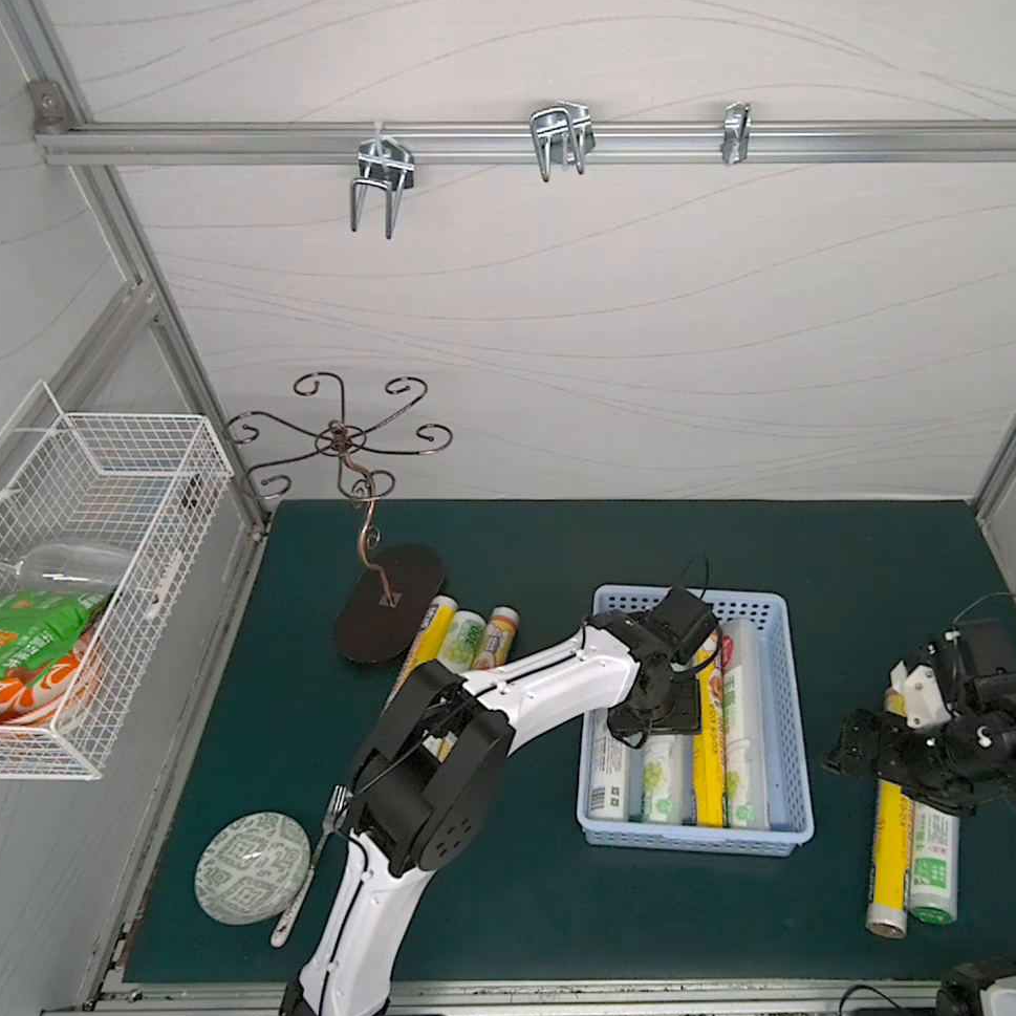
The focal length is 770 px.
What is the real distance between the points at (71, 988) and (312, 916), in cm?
26.4
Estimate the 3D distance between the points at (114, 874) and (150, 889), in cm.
7.8
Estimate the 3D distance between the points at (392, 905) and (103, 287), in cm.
77.9
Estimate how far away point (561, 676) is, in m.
0.62
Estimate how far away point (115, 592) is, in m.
0.62
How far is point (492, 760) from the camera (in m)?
0.52
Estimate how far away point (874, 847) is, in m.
0.87
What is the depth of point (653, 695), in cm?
74.8
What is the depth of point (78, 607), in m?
0.60
